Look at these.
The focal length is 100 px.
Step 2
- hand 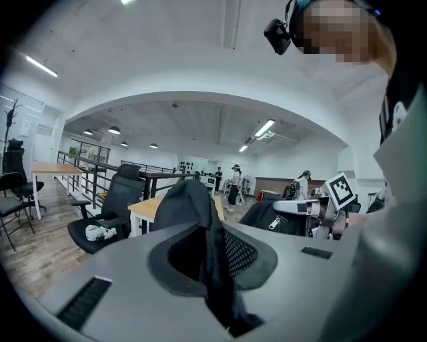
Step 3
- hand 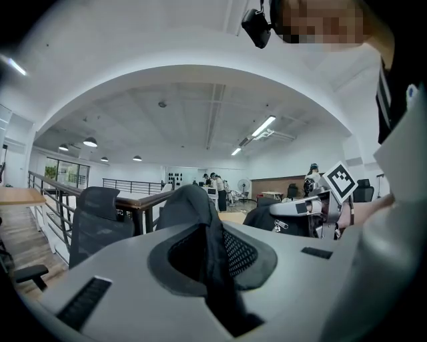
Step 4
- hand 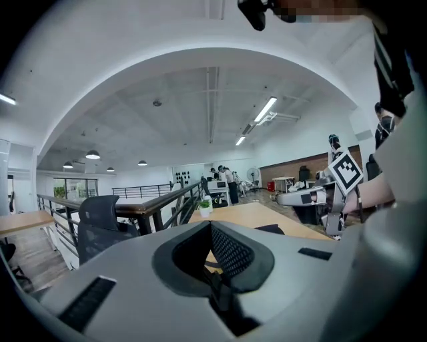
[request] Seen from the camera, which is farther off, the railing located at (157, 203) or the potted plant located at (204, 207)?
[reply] potted plant
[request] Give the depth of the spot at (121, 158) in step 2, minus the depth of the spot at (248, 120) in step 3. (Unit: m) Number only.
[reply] 1.86
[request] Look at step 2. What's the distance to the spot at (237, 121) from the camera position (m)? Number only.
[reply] 3.96
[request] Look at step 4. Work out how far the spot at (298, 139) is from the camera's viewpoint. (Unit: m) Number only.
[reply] 3.04
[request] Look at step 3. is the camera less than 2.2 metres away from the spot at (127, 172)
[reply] no
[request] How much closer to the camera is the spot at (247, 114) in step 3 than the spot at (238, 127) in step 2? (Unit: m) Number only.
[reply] 1.28
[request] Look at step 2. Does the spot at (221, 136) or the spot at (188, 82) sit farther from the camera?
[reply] spot at (221, 136)
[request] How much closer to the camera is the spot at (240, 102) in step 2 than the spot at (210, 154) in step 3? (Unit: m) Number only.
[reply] 4.73
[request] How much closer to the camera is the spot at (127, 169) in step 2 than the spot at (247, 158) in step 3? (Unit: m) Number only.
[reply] 5.25
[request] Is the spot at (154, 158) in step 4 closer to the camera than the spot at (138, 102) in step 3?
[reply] no
